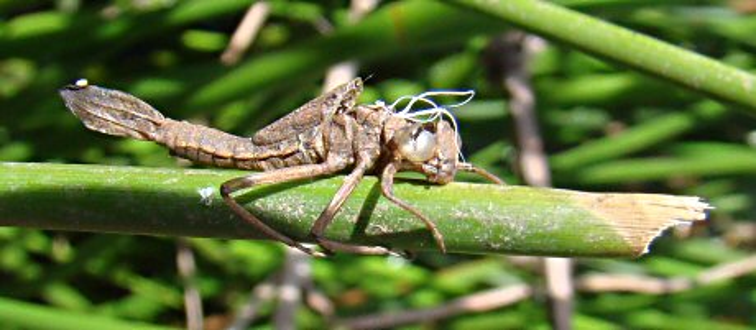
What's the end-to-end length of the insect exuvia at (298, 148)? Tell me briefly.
Probably 0.9 in.
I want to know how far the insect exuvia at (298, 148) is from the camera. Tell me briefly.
Somewhere near 3.4 in.
